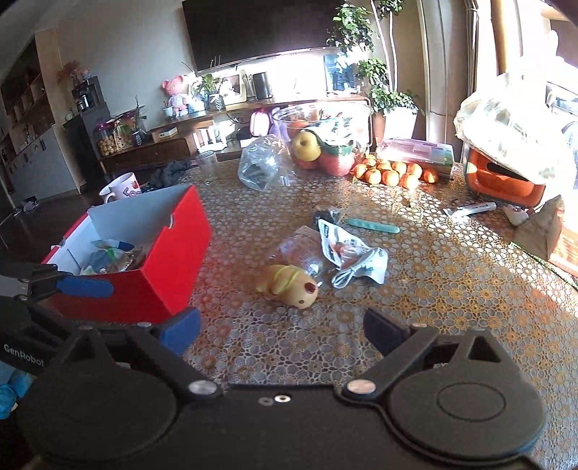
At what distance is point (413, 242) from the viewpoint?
38.4cm

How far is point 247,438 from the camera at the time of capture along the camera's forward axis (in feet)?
0.139

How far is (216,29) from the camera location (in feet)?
4.674

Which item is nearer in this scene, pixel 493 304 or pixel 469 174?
pixel 493 304

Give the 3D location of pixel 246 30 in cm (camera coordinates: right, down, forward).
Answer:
(-26.4, -152.1, 140.8)

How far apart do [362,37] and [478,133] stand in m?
1.332

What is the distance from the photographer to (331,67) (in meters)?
1.545

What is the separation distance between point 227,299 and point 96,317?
0.711 feet

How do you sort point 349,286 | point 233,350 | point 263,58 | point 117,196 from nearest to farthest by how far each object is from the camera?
point 233,350 < point 349,286 < point 117,196 < point 263,58

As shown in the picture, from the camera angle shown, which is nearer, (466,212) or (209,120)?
(466,212)

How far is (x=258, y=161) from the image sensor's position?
1.837 ft

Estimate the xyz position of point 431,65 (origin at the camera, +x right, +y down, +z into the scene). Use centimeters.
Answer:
(84.9, -106.9, 112.2)

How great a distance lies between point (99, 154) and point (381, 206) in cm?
279.2

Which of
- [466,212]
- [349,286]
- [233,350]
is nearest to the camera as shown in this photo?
[233,350]

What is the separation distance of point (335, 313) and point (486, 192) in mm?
401

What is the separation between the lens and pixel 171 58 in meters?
1.662

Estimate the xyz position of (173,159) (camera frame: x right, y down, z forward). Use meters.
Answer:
(-0.902, -0.733, 1.992)

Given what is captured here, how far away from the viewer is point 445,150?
52.0cm

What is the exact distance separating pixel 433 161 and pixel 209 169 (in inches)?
21.12

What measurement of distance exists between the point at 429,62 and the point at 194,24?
1.652 meters

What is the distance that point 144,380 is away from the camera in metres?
0.055

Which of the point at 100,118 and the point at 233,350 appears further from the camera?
the point at 100,118

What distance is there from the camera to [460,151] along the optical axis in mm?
1295
